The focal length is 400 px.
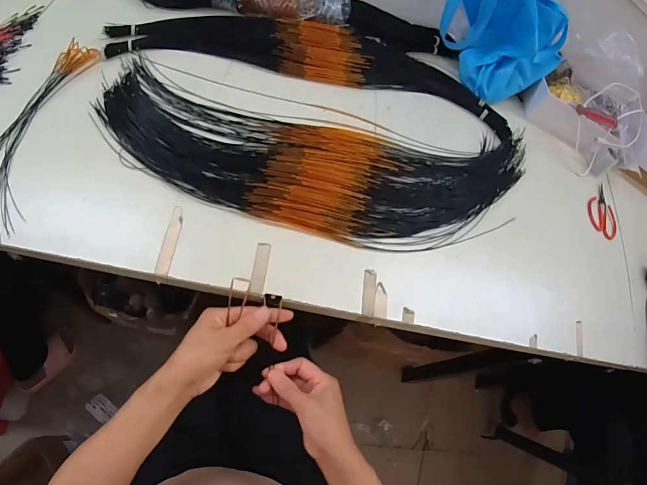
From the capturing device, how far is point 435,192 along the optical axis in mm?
527

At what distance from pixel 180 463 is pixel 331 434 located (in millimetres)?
303

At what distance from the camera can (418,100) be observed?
23.46 inches

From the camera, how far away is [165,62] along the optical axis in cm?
52.2

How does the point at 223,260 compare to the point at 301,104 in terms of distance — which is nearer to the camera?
the point at 223,260

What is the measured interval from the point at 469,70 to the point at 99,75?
0.603 metres

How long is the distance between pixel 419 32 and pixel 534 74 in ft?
0.759

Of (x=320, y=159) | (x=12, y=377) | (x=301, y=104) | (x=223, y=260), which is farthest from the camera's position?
(x=12, y=377)

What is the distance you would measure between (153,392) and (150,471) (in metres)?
0.252

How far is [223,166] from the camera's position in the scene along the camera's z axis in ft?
1.514

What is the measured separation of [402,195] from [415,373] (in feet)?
2.833

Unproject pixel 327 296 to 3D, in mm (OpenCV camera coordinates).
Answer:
(5, 59, 429)

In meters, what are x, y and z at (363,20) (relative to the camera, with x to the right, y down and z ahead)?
(0.074, -0.383, 0.600)

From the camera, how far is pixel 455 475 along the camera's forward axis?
1101 millimetres

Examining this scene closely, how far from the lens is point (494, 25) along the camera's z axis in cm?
58.0

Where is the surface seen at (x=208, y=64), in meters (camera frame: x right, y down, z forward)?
(-0.164, -0.273, 0.534)

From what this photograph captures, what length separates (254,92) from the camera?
53.3 centimetres

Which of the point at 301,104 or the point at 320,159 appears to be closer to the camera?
the point at 320,159

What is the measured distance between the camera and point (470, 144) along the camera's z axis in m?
0.594

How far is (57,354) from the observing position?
918mm

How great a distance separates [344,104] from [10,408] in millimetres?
1153

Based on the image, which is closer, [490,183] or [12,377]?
[490,183]

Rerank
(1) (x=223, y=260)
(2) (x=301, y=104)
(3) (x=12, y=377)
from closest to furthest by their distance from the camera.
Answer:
(1) (x=223, y=260) < (2) (x=301, y=104) < (3) (x=12, y=377)
